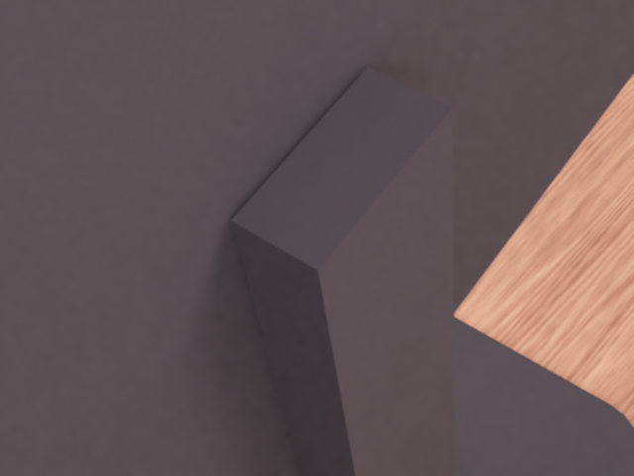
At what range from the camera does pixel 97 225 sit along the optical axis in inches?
9.23

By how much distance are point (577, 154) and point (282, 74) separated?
1.256 feet

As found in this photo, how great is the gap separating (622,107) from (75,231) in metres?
0.463

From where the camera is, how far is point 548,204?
0.607 metres

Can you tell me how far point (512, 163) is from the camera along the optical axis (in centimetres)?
43.9

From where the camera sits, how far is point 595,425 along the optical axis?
527 millimetres

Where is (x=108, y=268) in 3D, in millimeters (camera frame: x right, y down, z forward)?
(-43, 6, 245)

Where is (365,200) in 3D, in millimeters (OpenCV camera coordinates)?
(11, -9, 275)

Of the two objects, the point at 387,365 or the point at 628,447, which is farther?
the point at 628,447

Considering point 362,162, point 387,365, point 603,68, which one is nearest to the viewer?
point 362,162

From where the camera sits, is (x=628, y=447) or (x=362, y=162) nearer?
(x=362, y=162)

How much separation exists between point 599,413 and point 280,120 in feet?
1.003

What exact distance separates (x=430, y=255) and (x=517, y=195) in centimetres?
14.7

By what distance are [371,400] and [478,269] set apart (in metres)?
0.137

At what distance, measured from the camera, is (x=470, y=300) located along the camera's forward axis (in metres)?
0.580

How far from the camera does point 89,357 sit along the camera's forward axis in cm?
25.5

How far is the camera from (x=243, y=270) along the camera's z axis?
0.296 metres

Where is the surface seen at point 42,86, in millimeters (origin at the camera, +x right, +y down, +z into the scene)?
(-46, -25, 202)

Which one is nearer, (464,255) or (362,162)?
(362,162)

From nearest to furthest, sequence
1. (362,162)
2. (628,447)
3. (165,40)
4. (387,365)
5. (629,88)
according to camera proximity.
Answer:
(165,40)
(362,162)
(387,365)
(628,447)
(629,88)

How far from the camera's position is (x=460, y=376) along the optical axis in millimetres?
547

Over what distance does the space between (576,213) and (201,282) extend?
358 millimetres

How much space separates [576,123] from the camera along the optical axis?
1.589 ft
